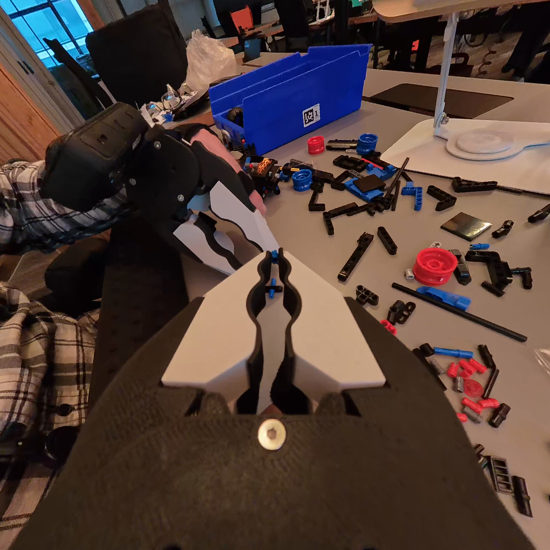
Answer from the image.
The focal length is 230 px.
Range to the spot at (20, 176)? A rough figure will do.

approx. 11 inches

What's the distance between the spot at (193, 340) and the blue bin @ (297, 98)? A rough figure will do.

approx. 20 inches

What distance separates the long black axle @ (458, 312) from the red wheel @ (434, 266)? A rough figure will do.

approx. 2 inches

If I'm looking through this camera, how far away is the red wheel @ (434, 266)? A rough figure will do.

approx. 8 inches

Could you tell me how far apart the partly built car @ (263, 176) and the grey table @ (312, 237) really are? A rough figure will do.

approx. 4 inches

What's the z-distance of the partly built car @ (263, 176) from the camera? A rough figure will do.

approx. 13 inches

